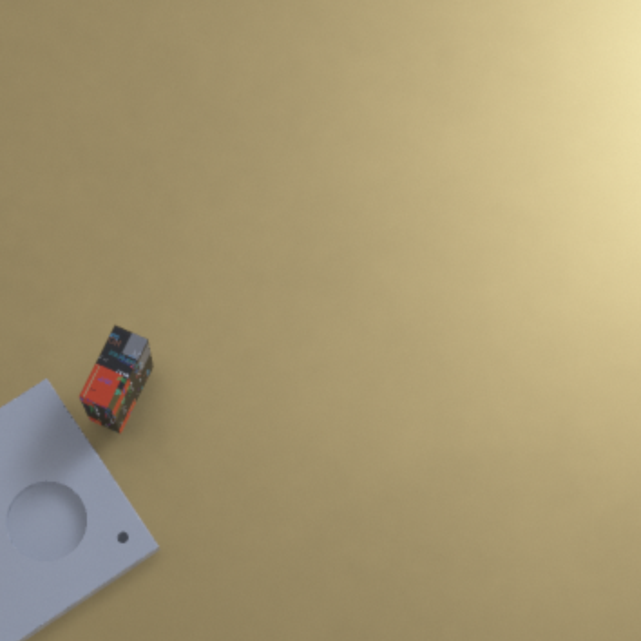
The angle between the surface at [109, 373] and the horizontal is 0 deg.
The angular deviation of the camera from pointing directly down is 18 deg.
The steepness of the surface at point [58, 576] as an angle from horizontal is 0 deg.
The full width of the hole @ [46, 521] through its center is 5 centimetres.
